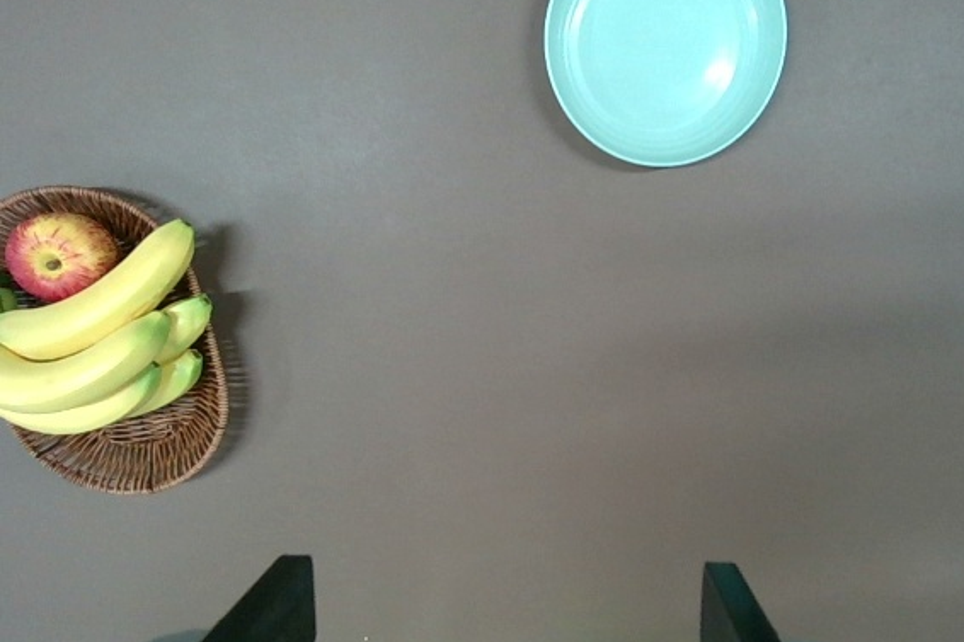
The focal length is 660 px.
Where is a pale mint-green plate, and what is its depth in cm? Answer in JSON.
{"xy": [665, 45], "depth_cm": 55.4}
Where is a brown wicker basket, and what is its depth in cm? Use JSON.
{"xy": [145, 453], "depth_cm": 61.7}
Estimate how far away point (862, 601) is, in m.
0.700
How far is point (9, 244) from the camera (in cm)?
51.7
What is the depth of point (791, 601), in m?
0.697
